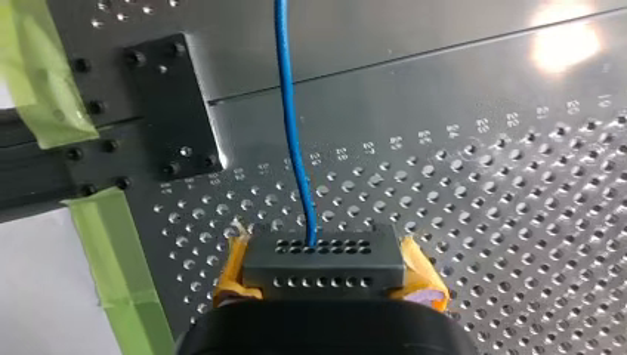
Could you estimate how far the spot at x=371, y=185 is from the camera (inches)? Roughly is fine. Return JSON.
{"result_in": 13}
Estimate the camera's range to the spot at x=25, y=111. Answer in inches. Roughly is fine. Return JSON.
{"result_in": 13}
What's the distance from my viewpoint to the spot at x=37, y=246 (inches)? Roughly is fine. Return JSON.
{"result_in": 15}
need distance the spot at x=371, y=185 to the spot at x=107, y=160
Answer in inches. Roughly is fine. Return JSON.
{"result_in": 8}
Tell me the distance between the camera and the spot at x=107, y=160. Answer in inches. Roughly is fine. Return JSON.
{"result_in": 14}
